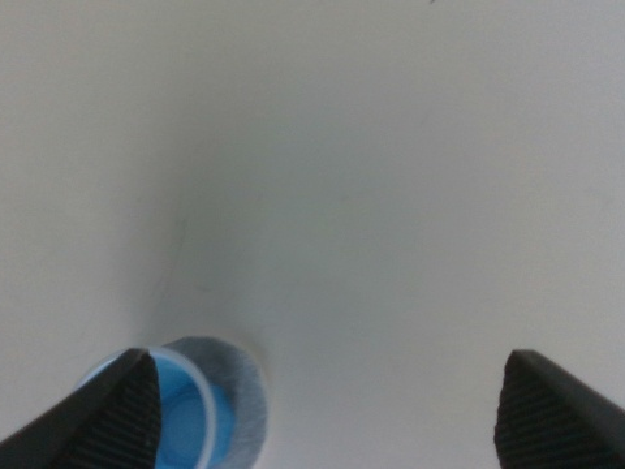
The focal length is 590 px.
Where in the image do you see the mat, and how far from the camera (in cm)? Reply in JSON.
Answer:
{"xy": [238, 390], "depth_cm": 32.6}

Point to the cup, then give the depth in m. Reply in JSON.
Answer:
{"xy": [182, 400], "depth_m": 0.325}

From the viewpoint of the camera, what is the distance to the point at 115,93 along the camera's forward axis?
1.319 ft

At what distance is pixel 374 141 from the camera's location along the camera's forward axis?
1.184 feet

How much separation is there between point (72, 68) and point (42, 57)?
2.7cm

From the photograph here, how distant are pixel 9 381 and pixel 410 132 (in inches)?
11.28

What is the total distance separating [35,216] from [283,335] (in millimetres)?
186

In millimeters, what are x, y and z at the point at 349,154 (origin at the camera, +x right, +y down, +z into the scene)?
(23, -49, 361)

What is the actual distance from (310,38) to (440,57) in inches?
3.35

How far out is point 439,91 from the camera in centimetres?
36.3

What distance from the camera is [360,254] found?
0.343 m

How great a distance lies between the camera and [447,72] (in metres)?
0.365

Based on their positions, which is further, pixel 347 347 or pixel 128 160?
pixel 128 160

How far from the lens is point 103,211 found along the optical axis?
1.244 ft

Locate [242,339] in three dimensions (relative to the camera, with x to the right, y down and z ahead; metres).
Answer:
(-0.040, 0.061, 0.341)

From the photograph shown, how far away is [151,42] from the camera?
0.408 m

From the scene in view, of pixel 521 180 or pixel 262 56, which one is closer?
pixel 521 180

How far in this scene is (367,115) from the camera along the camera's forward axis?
0.366m

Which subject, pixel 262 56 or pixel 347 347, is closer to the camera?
pixel 347 347
